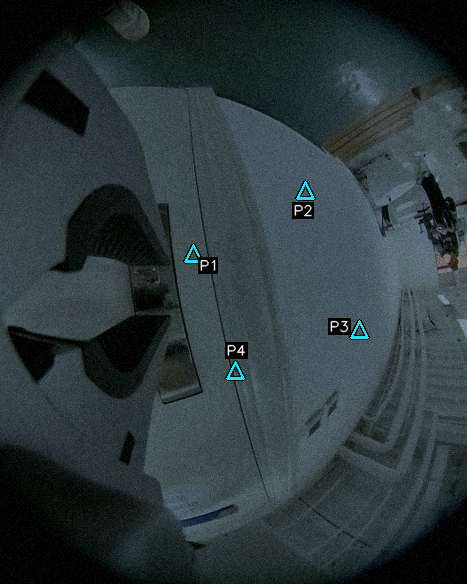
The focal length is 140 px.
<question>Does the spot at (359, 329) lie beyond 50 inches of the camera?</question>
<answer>nope</answer>
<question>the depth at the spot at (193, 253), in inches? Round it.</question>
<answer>about 8 inches</answer>
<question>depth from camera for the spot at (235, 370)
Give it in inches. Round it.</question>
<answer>about 9 inches</answer>
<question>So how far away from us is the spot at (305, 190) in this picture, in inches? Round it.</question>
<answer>about 15 inches</answer>
